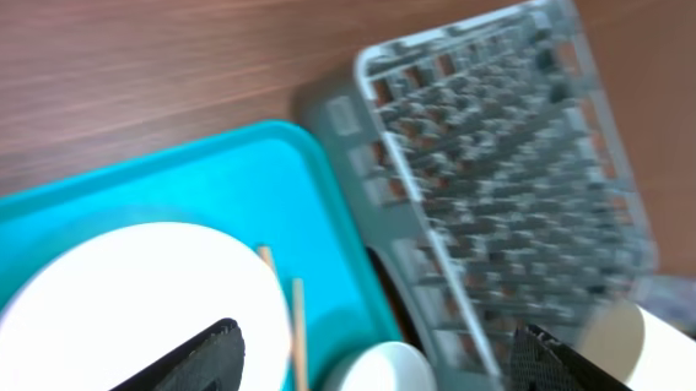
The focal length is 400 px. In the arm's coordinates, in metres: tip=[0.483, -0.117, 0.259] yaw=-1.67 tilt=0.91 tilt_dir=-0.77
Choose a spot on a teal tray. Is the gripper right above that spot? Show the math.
Teal tray: at (243, 183)
Where the gripper would land: (158, 298)
Gap right in the image ≈ 0.057 m
Gap up in the image ≈ 0.098 m
Image right, in the arm's axes = (cos(yaw), sin(yaw)) = (cos(-1.67), sin(-1.67)) = (-0.099, -0.995)
Image up, in the arm's axes = (-sin(yaw), cos(yaw)) = (0.995, -0.099)
Move = gap right · image right + gap up · image up = 0.057 · (-0.099, -0.995) + 0.098 · (0.995, -0.099) = (0.092, -0.066) m
New position = tip + move = (0.483, -0.117) + (0.092, -0.066) = (0.575, -0.183) m
Distance to move = √(0.092² + (-0.066)²) = 0.113 m
Lined up (within 0.02 m)? 0.113 ≥ 0.02, so no
